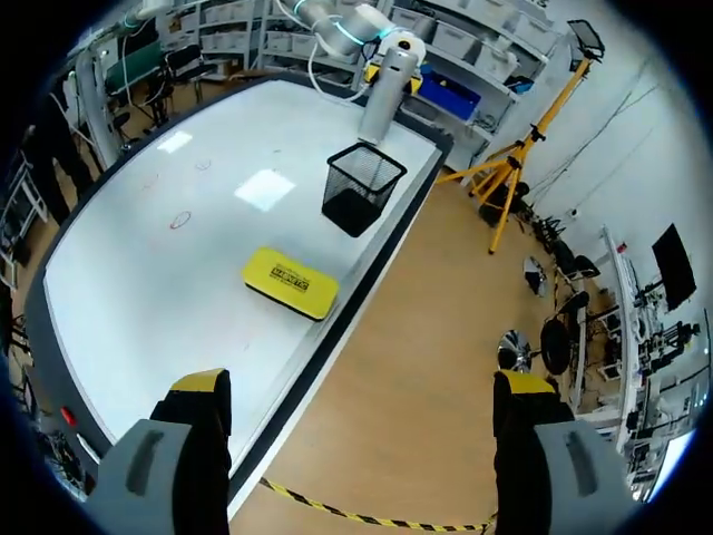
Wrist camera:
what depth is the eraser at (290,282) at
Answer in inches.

10.0

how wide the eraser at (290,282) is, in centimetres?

5.3

